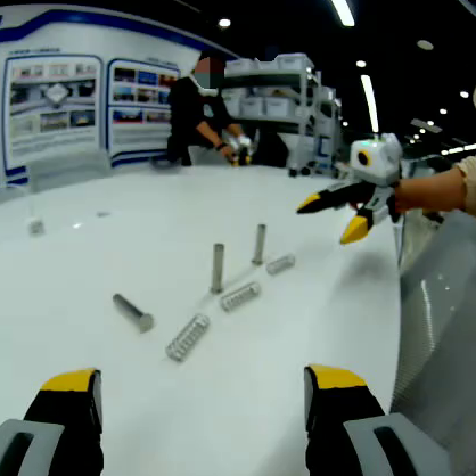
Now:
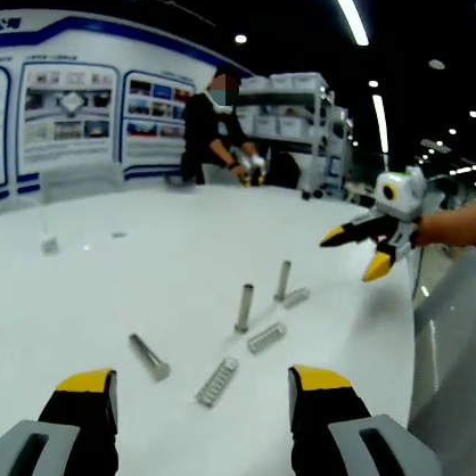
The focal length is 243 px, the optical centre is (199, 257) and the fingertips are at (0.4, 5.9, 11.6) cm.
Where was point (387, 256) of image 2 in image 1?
[364, 219]
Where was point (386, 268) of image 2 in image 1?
[364, 230]
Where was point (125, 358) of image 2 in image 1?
[111, 317]
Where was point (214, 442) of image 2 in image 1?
[185, 396]
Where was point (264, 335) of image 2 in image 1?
[237, 293]
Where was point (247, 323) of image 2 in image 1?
[222, 285]
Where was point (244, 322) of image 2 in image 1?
[218, 284]
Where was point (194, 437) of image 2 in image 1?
[164, 391]
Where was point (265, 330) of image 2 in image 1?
[239, 289]
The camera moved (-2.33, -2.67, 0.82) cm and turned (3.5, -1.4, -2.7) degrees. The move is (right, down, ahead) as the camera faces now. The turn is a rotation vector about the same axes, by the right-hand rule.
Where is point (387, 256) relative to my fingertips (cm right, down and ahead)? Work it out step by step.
In image 1: (364, 219)
Lens distortion: too large to triangulate
Depth by eye ~ 22.9 cm
Right of the camera ~ 22.8 cm
Down from the camera ~ -0.1 cm
Offset = (right, down, depth) - fingertips = (22.8, -0.1, 22.9) - (0.4, 5.9, 11.6) = (22.4, -6.0, 11.3) cm
Between the fingers? no
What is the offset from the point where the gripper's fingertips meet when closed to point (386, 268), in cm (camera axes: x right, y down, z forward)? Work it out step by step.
In image 1: (364, 230)
Lens distortion: too large to triangulate
Depth by eye ~ 23.0 cm
Right of the camera ~ 22.7 cm
Down from the camera ~ 1.3 cm
Offset = (right, down, depth) - fingertips = (22.7, 1.3, 23.0) - (0.4, 5.9, 11.6) = (22.3, -4.6, 11.4) cm
Between the fingers? no
